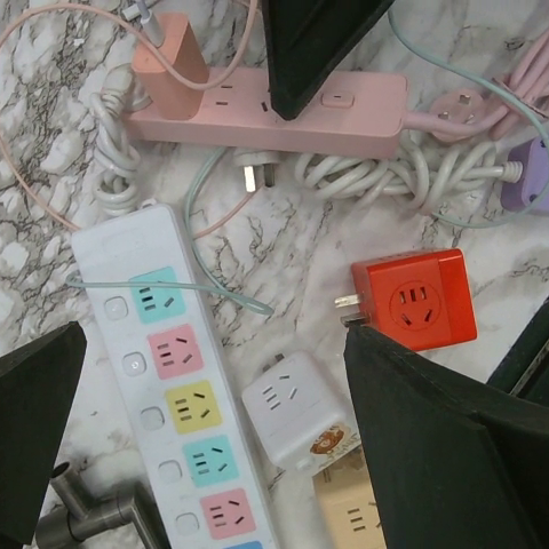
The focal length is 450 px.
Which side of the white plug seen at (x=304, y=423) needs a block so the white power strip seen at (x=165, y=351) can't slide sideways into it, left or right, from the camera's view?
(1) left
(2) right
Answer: 1
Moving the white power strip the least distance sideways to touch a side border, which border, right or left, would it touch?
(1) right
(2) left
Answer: 2
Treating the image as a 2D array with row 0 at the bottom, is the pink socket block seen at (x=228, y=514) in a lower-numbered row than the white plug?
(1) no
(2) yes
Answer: 2
